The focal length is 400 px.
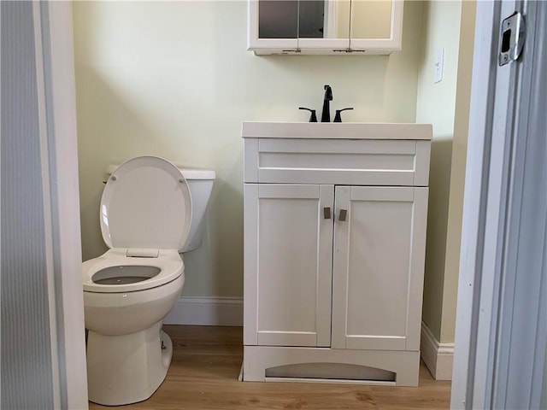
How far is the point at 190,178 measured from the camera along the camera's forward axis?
1677mm

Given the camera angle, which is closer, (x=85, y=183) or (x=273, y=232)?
(x=273, y=232)

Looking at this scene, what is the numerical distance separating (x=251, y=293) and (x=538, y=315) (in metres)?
1.04

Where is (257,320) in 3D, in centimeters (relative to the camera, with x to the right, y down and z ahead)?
(-6, 42, 145)

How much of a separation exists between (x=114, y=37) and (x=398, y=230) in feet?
5.01

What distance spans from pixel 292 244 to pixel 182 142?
81 centimetres

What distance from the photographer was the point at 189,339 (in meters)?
1.82

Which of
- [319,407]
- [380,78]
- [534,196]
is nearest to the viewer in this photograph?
[534,196]

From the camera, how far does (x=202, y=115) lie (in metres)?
1.86

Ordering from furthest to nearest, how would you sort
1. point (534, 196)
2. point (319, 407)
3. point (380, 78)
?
point (380, 78) > point (319, 407) > point (534, 196)

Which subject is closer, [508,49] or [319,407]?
[508,49]

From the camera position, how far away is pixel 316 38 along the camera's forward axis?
1685 mm

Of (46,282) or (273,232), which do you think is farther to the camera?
(273,232)

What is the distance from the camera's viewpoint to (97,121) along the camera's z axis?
1.88 m

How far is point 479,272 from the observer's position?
532mm

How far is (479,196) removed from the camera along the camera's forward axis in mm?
530

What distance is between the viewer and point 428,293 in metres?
1.66

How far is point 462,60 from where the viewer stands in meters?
1.39

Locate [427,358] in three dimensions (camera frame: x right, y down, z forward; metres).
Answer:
(0.62, 0.62, 1.59)

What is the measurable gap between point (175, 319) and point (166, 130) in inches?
36.8

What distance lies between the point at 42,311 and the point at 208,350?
4.30 feet

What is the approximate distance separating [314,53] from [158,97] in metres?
0.75

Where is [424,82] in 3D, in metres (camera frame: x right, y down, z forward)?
(0.66, -0.53, 1.72)
